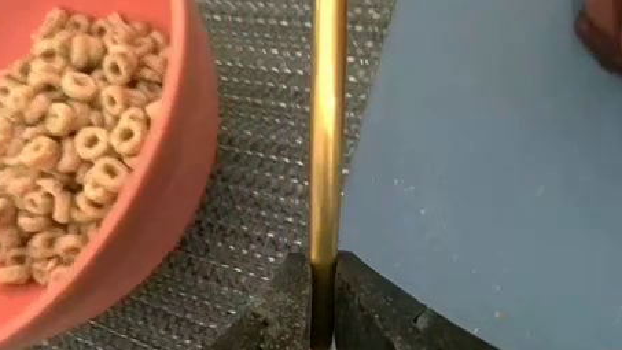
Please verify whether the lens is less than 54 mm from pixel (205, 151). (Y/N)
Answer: N
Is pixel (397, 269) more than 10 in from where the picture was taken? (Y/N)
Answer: N
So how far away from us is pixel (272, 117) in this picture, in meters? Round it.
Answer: Around 0.18 m.
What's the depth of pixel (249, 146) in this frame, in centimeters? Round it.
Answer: 17 cm, roughly.
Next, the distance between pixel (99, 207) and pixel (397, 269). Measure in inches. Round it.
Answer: Close to 4 in.
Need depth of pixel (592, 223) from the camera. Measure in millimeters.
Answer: Roughly 136 mm.
